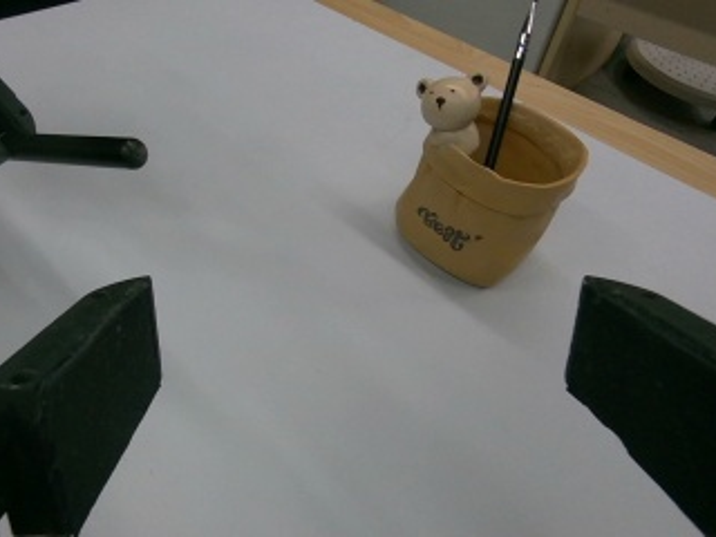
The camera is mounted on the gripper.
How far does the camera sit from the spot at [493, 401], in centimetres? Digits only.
24.0

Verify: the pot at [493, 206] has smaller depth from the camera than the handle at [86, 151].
no

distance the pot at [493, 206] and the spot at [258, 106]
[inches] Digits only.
8.8

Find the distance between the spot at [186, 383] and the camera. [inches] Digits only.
8.8

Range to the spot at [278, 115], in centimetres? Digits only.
37.5

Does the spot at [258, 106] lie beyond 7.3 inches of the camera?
yes

